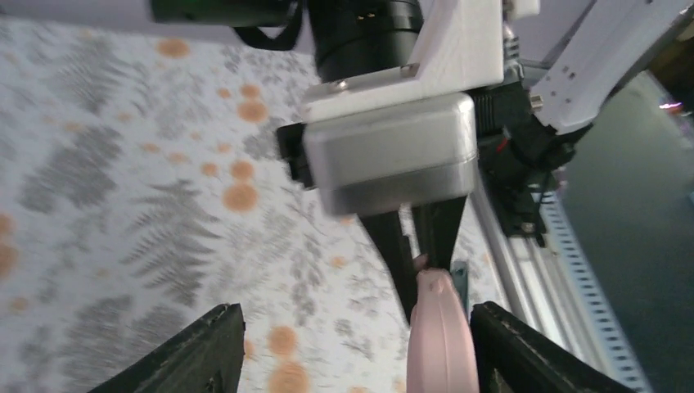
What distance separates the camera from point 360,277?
41.2 cm

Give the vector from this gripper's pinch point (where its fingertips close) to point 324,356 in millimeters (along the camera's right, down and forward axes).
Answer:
(-26, 128, 262)

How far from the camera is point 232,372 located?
88mm

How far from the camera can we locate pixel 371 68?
152 mm

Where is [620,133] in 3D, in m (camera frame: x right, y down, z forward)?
(0.535, -0.123, 0.688)

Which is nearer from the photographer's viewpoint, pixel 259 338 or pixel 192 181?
pixel 259 338

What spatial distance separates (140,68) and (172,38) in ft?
0.268

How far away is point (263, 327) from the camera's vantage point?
0.358m

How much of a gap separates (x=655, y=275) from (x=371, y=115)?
2.056 feet

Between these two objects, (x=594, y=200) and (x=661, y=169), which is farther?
(x=661, y=169)

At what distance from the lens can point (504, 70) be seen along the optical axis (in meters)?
0.086

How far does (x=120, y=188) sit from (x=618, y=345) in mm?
626

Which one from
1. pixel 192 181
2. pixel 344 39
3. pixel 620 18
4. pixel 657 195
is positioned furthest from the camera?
pixel 657 195

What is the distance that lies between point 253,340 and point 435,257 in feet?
0.863

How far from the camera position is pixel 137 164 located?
1.394 ft

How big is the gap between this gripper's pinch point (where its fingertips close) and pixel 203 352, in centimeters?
3.9

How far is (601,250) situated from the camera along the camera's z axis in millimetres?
513

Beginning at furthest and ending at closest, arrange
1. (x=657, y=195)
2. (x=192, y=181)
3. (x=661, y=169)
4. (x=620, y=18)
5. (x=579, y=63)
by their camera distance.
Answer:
(x=661, y=169)
(x=657, y=195)
(x=192, y=181)
(x=579, y=63)
(x=620, y=18)

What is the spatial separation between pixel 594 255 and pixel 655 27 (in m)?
0.320

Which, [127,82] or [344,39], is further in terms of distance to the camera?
[127,82]

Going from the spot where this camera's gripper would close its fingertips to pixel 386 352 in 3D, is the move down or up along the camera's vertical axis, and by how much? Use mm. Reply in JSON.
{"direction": "down", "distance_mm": 131}

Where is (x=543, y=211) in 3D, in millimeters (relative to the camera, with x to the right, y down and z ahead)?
(292, 24, 528)

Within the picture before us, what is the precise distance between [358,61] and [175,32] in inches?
21.07

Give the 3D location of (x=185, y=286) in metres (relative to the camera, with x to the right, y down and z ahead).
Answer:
(-0.168, 0.093, 0.363)

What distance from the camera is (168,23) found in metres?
0.148

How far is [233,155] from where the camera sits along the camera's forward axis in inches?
18.20

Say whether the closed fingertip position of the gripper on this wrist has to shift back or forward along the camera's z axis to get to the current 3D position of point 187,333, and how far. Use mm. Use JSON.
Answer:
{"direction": "back", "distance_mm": 22}
